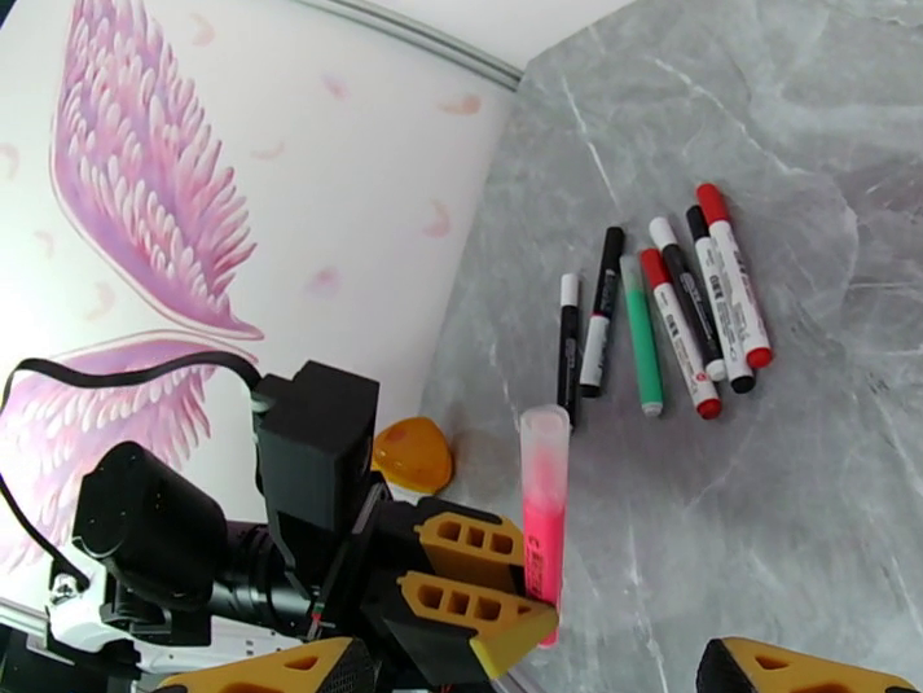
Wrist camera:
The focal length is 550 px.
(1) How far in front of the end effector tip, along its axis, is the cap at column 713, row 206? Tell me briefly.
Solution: Approx. 31.3 centimetres.
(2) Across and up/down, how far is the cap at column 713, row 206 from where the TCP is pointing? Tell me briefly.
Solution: 12.3 centimetres to the right and 4.1 centimetres up, then it's aligned.
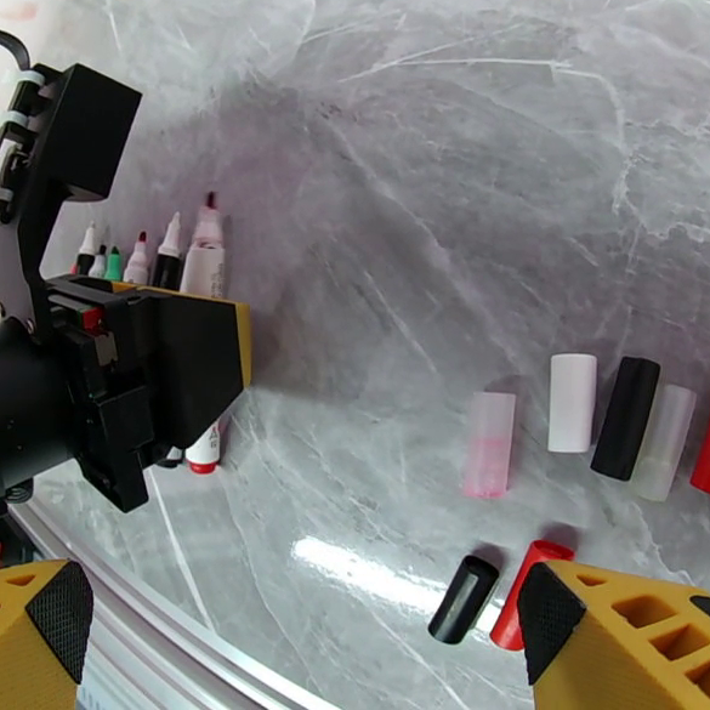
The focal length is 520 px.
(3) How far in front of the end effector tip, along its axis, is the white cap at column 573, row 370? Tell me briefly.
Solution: Approx. 6.8 centimetres.
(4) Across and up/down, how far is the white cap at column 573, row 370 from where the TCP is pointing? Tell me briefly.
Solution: 8.3 centimetres to the right and 1.0 centimetres up, then it's aligned.
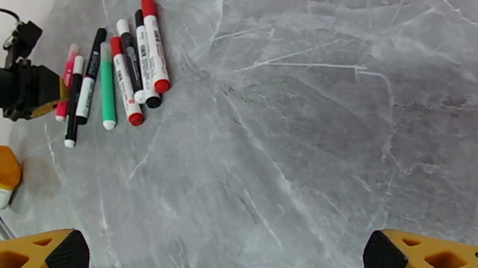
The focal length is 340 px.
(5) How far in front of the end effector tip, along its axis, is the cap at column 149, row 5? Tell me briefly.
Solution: Approx. 34.4 centimetres.
